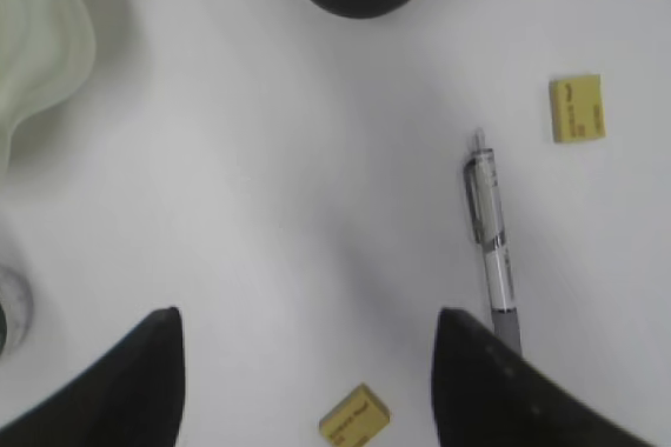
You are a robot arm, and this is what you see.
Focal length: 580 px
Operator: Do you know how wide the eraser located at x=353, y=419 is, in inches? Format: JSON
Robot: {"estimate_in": 0.9}
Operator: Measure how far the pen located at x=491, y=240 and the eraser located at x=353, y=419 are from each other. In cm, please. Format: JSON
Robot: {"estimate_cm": 11.6}
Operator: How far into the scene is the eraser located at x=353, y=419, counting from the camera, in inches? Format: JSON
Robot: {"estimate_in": 11.9}
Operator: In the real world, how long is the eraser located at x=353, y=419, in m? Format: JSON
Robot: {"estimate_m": 0.035}
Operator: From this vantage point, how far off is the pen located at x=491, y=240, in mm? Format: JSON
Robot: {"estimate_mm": 295}
